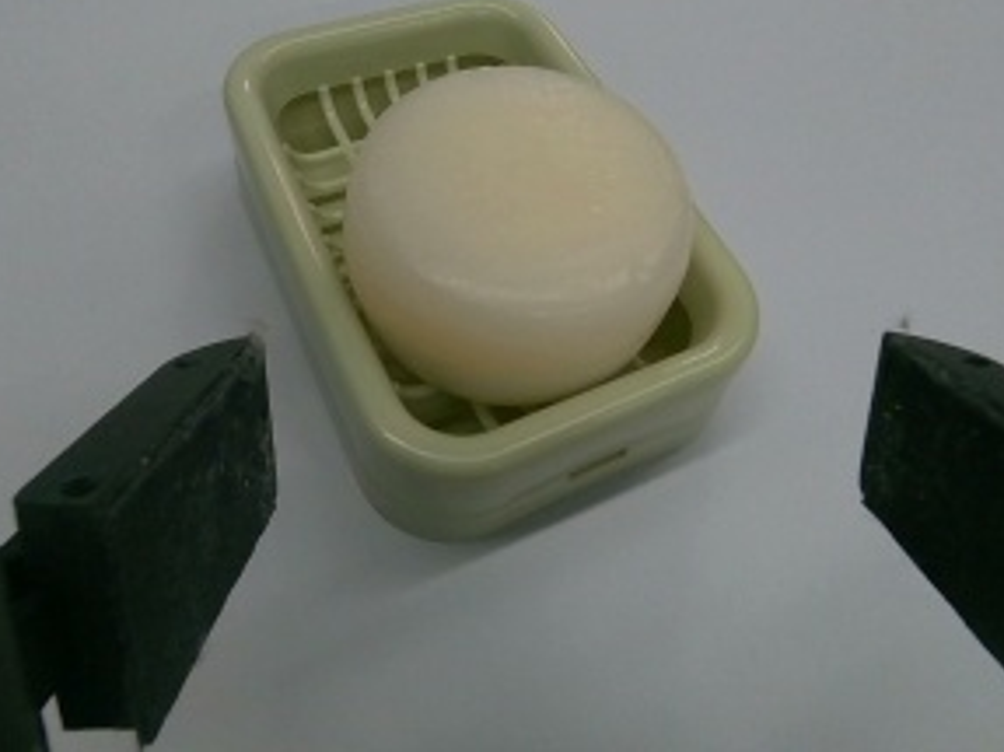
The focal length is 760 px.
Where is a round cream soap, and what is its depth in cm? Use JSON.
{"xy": [519, 229], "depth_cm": 13.6}
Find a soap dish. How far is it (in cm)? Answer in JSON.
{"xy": [449, 491], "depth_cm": 13.7}
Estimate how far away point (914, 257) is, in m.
0.208
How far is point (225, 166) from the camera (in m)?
0.201
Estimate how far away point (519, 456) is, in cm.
13.4
